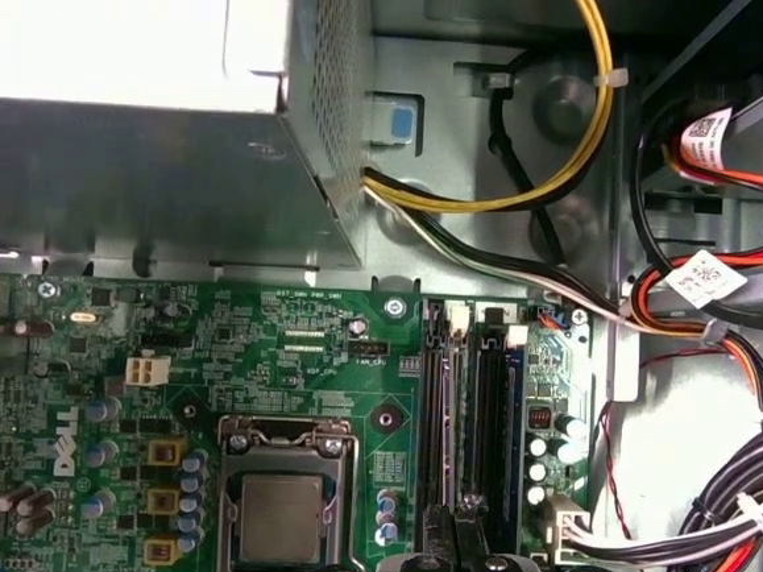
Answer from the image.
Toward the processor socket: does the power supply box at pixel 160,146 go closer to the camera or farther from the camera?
Farther
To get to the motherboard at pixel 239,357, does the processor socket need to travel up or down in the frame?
Up
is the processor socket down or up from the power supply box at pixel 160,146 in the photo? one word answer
Down
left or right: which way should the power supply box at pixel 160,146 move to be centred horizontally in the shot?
Right
